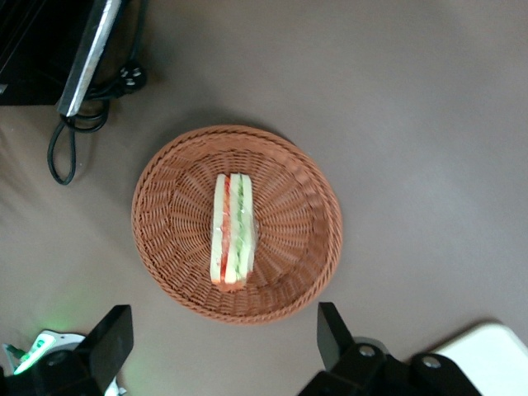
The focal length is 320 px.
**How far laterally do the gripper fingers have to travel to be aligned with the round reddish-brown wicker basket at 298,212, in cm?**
Right 5.9 centimeters.

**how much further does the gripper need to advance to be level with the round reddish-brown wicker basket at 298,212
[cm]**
~29.7 centimeters.

